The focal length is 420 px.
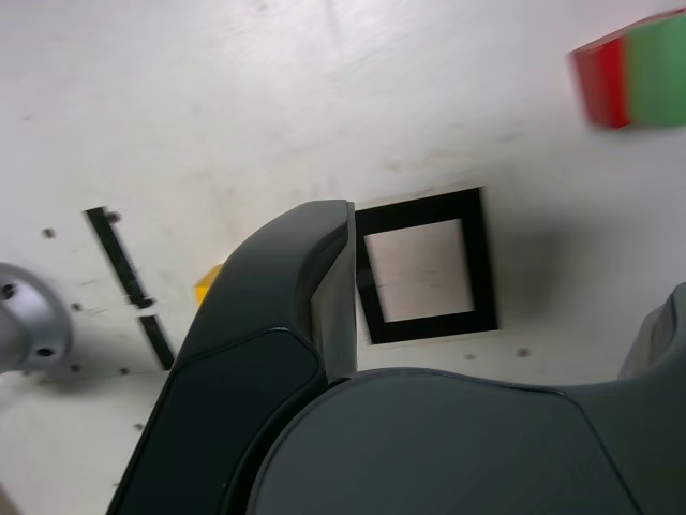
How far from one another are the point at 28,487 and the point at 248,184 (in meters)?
0.49

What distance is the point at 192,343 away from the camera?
3.01 inches

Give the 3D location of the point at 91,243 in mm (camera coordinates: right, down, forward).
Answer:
(-200, -12, 335)

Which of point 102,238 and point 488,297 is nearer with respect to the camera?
point 488,297

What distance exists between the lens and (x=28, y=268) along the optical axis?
1.177 feet

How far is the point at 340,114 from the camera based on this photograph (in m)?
0.26

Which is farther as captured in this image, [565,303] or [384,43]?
[565,303]

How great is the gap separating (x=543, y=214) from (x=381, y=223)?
0.10m

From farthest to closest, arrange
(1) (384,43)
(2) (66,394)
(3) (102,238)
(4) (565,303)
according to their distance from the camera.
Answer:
1. (2) (66,394)
2. (3) (102,238)
3. (4) (565,303)
4. (1) (384,43)

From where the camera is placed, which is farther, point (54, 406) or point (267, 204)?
point (54, 406)

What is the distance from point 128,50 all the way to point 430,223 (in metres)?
0.23

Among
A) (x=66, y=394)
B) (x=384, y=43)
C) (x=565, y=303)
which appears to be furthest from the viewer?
(x=66, y=394)

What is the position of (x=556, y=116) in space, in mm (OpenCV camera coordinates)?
(122, -79, 233)

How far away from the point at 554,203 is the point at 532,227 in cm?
1.9

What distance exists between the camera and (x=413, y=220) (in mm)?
275

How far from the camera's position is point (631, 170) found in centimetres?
23.7

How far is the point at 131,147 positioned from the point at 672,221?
35.1 cm

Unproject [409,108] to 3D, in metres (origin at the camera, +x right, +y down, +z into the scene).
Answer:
(0.042, -0.088, 0.247)

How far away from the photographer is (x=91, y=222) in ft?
1.07

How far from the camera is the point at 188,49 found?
0.26m

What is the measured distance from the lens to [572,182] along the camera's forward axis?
246 millimetres

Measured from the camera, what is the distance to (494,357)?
0.30m

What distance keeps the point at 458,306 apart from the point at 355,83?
0.16m
